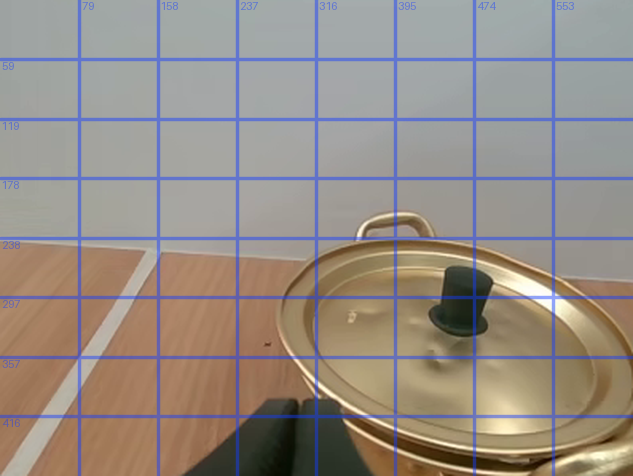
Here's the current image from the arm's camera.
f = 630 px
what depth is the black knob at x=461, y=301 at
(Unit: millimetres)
about 272 mm
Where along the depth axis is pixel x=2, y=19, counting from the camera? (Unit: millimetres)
about 432 mm
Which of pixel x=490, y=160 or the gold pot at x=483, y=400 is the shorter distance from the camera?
the gold pot at x=483, y=400
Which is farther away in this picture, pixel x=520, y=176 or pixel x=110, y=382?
pixel x=520, y=176
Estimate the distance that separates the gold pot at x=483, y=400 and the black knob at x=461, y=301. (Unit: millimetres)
about 48 mm
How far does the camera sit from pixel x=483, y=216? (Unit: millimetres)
about 475 mm
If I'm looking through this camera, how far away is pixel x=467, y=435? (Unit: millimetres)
about 222 mm
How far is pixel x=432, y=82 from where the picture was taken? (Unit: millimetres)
about 432 mm
